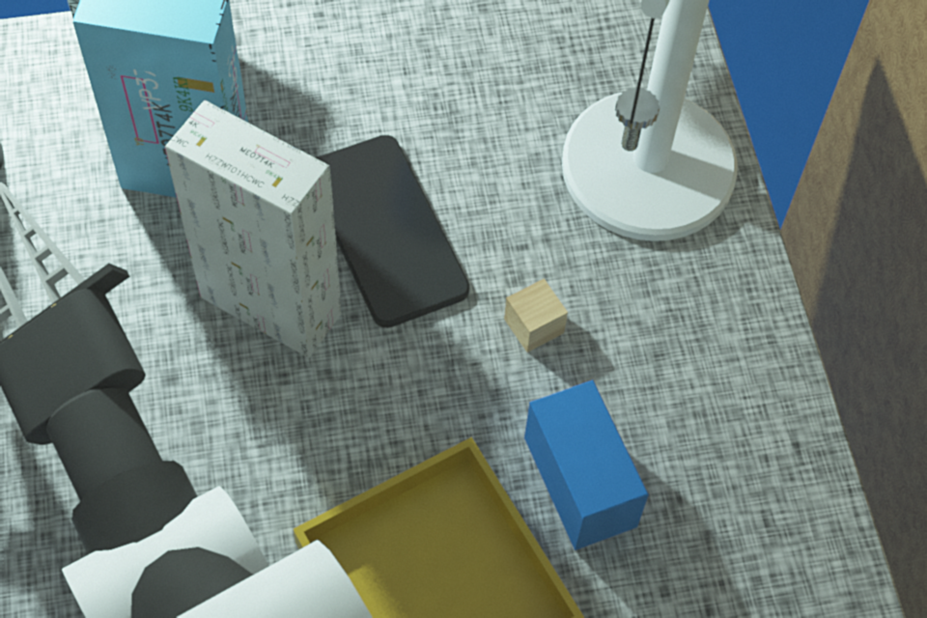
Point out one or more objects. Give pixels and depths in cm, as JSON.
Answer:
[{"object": "bolt", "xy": [641, 115], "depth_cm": 85.8}, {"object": "box", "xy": [156, 76], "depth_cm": 99.0}]

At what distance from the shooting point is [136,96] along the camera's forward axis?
1013mm

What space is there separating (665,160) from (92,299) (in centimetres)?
41.5

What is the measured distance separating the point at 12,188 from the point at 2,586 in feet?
0.964

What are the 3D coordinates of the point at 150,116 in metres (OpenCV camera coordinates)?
(-0.204, -0.126, 1.031)

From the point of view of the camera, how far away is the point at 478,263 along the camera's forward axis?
109.6 cm

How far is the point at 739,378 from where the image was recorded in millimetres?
1059

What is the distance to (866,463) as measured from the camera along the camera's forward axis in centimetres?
155.0

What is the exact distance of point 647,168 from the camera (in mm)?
1116

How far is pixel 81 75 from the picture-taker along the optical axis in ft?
3.818

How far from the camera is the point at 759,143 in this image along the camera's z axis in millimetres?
2233

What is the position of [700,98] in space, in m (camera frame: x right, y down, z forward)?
(0.176, -0.156, 1.171)

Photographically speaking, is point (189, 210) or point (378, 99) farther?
point (378, 99)

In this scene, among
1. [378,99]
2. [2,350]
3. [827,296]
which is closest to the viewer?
[2,350]

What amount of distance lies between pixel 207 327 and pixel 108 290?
0.123m

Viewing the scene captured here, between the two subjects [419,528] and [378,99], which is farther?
[378,99]

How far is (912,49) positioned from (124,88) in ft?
2.171

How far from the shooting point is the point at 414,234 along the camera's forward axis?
1096 mm
